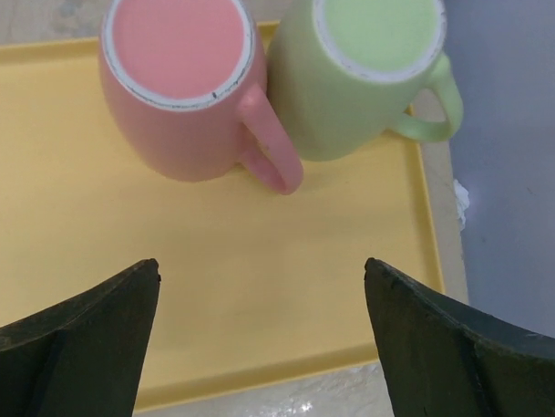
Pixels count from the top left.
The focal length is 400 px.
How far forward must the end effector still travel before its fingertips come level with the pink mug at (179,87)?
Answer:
55 mm
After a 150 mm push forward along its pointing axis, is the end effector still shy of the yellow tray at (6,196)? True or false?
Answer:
false
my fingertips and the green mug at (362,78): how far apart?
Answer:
94 mm
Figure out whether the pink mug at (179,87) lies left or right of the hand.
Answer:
left
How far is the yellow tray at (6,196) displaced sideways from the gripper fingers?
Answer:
left: 151 mm
